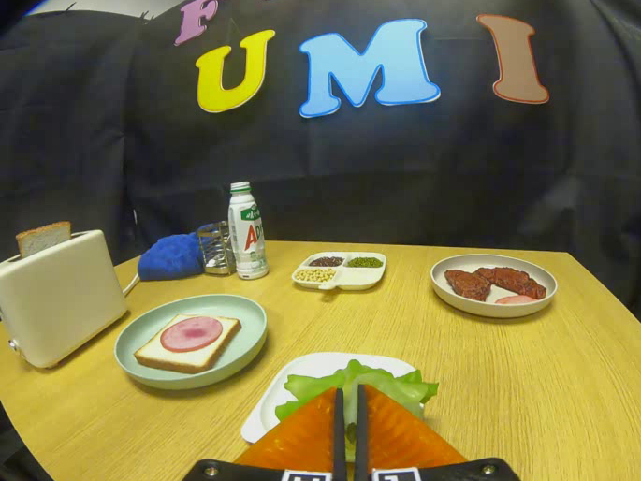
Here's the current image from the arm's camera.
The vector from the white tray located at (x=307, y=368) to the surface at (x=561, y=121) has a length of 77.9 centimetres.
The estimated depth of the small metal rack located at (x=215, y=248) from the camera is 62.7 centimetres.
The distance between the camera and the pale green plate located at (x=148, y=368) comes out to 29.0 centimetres.
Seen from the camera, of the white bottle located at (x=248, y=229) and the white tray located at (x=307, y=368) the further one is the white bottle.
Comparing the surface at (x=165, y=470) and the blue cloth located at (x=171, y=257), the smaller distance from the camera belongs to the surface at (x=165, y=470).
